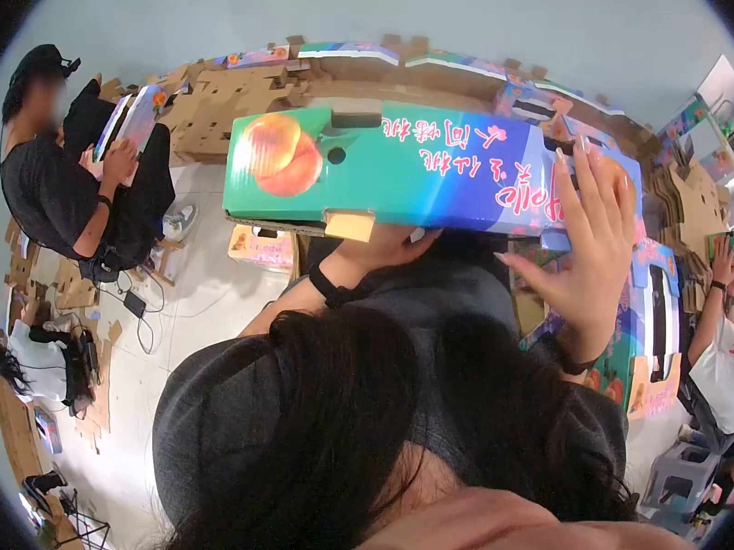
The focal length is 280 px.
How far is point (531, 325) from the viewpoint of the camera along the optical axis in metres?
0.47

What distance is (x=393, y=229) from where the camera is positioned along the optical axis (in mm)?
355

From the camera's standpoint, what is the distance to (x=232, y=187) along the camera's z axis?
0.690 feet

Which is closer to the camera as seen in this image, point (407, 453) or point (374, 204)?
point (407, 453)

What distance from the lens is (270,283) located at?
3.267 ft

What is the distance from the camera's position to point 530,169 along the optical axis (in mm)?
184

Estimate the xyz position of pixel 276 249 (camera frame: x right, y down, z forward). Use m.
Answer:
(-0.272, -0.075, 0.816)

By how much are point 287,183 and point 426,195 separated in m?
0.11

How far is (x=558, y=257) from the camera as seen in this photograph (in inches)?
7.95

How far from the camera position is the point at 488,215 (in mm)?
195

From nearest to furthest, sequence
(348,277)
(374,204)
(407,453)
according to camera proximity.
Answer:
(407,453) → (374,204) → (348,277)

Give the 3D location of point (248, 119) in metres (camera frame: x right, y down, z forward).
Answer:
(-0.103, -0.134, 0.201)

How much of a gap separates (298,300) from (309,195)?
202mm

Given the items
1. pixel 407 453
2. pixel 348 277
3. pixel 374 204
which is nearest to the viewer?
pixel 407 453

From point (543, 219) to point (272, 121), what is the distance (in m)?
0.23

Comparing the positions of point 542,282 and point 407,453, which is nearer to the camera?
point 407,453

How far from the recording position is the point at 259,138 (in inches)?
7.93

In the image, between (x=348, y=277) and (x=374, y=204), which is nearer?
(x=374, y=204)

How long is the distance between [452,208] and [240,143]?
0.602 feet

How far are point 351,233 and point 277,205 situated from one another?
0.06 metres

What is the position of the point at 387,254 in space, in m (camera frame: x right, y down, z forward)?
(0.027, -0.027, 0.366)

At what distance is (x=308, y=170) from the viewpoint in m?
0.20

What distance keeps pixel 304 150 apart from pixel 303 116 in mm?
30
